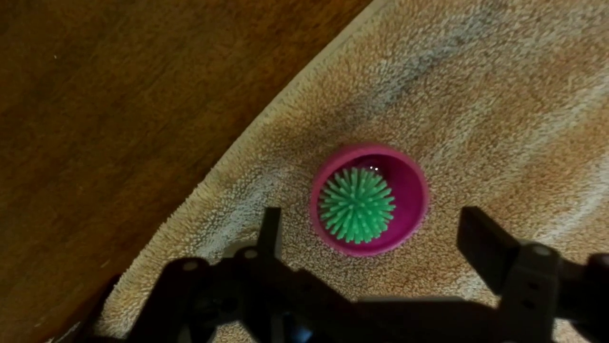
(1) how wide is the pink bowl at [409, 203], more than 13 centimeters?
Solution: No.
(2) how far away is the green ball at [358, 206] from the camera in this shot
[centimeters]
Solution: It's roughly 16.7 centimeters from the lens.
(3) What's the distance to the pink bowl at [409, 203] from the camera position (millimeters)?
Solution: The camera is 177 millimeters from the pink bowl at [409, 203].
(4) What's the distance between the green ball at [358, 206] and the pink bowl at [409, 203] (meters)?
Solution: About 0.029 meters apart.
